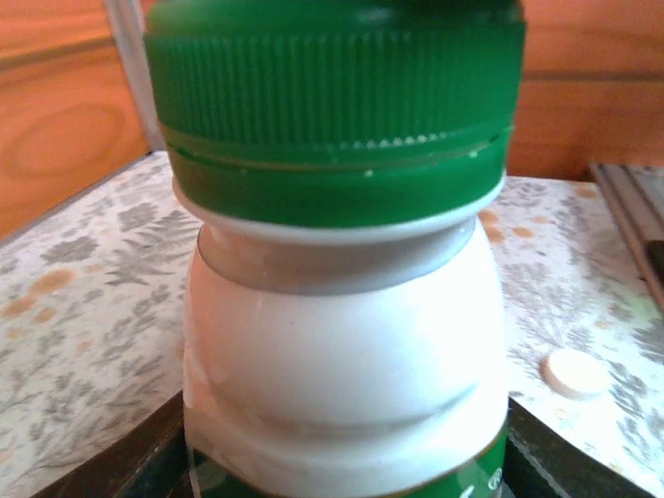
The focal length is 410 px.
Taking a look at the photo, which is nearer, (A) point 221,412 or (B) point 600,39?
(A) point 221,412

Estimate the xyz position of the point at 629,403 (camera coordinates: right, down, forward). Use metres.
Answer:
(0.207, 0.108, 0.279)

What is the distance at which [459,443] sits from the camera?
0.061 metres

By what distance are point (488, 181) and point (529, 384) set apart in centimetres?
29.0

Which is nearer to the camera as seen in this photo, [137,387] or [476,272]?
[476,272]

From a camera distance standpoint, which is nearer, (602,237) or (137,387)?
(137,387)

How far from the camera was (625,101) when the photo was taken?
53.5cm

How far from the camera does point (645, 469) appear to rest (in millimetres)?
243

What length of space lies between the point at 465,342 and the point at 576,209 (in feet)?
1.699

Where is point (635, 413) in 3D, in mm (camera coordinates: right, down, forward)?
(206, 113, 273)

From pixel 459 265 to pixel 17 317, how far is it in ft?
1.506

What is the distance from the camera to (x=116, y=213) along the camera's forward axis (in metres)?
0.544

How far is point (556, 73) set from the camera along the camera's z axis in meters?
0.535

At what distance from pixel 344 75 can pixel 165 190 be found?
605 mm

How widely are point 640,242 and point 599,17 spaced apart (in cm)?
28.5

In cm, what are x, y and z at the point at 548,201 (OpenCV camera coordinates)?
(27.3, -5.9, 51.0)

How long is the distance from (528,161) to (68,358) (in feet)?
2.059

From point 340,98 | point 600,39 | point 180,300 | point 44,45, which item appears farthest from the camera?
point 44,45

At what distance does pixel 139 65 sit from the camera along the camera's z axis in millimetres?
688

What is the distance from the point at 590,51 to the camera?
1.683 feet

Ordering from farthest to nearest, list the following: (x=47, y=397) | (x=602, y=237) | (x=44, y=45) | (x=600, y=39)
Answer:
(x=44, y=45) → (x=600, y=39) → (x=602, y=237) → (x=47, y=397)

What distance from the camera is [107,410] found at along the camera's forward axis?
29.5 cm

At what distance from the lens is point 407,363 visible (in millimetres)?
56
